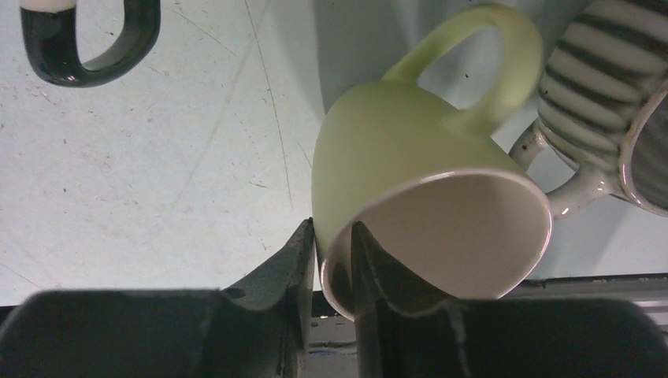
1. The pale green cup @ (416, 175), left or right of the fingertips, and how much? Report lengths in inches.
1.0 right
